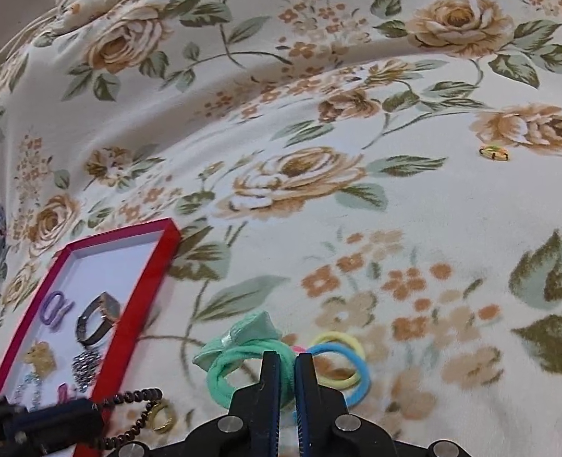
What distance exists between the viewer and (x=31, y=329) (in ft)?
1.03

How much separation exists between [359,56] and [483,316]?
0.45 meters

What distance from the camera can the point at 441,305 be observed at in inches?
6.69

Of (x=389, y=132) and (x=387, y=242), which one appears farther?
(x=389, y=132)

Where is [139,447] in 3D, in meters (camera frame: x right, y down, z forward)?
(-0.035, 0.052, 0.059)

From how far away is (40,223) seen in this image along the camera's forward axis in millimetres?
561

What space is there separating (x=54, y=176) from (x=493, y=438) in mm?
754

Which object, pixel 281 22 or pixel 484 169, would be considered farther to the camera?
pixel 281 22

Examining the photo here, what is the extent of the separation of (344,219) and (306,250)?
0.134 feet

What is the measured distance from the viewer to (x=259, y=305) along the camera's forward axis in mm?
230

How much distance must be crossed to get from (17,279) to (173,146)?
45.8 centimetres

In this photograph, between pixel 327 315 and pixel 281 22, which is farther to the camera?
pixel 281 22

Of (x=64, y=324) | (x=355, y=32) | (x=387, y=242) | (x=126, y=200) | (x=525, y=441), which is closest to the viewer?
(x=525, y=441)

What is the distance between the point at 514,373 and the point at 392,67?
1.504ft

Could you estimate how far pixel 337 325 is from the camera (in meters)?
0.19

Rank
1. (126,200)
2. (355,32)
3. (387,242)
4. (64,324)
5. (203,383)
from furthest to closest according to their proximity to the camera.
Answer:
1. (126,200)
2. (355,32)
3. (64,324)
4. (387,242)
5. (203,383)

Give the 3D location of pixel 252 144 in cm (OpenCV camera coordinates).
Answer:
(-4.0, -11.8, 43.5)

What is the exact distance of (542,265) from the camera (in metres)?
0.15

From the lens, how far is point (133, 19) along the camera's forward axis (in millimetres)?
452

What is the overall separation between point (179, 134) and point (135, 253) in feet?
0.88

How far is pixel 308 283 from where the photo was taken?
22.6 centimetres

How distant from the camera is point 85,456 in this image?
16.1 cm

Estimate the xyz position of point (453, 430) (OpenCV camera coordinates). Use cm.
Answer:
(8.3, 9.2, 11.3)
